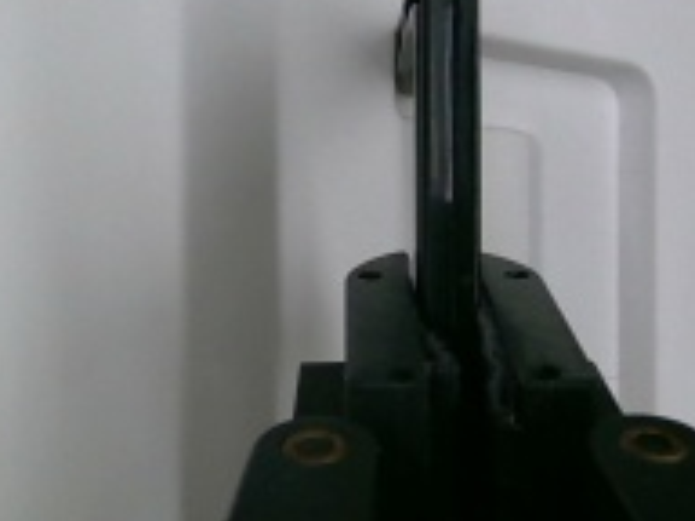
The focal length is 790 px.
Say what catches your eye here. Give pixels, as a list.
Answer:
- thin handle (439, 103)

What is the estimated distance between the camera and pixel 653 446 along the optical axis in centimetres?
7.2

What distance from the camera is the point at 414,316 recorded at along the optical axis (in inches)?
3.64

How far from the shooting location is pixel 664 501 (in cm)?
6.3

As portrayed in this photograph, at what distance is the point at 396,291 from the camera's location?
10.1 cm

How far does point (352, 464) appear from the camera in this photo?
69mm

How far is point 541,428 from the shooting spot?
76 millimetres

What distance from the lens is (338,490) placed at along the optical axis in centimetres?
6.6
